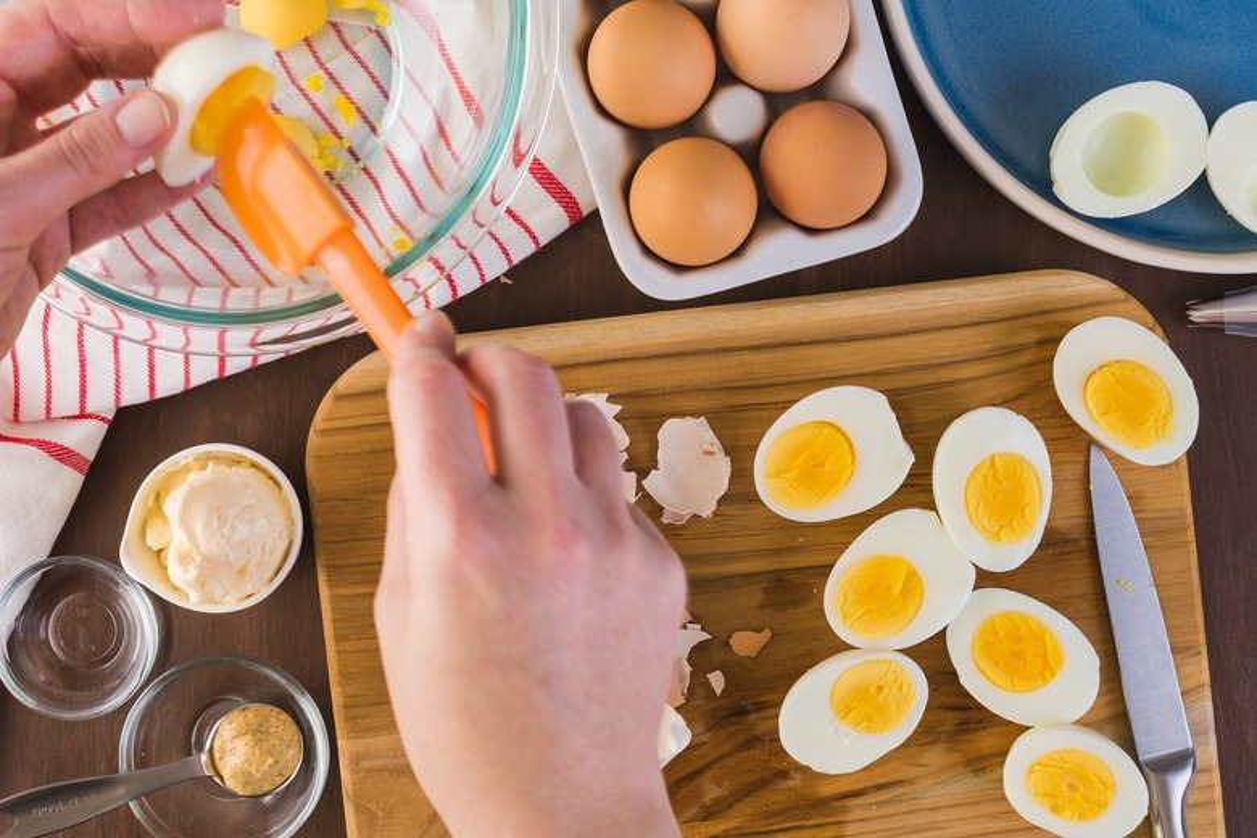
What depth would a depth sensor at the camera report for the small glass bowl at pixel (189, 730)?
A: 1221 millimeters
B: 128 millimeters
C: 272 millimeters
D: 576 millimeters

D: 576 millimeters

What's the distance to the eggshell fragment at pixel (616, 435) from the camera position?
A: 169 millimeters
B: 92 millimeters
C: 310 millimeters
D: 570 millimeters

D: 570 millimeters

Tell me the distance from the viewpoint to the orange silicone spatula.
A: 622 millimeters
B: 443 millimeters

B: 443 millimeters

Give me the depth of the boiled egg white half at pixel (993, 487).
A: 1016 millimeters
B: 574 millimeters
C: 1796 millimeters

B: 574 millimeters

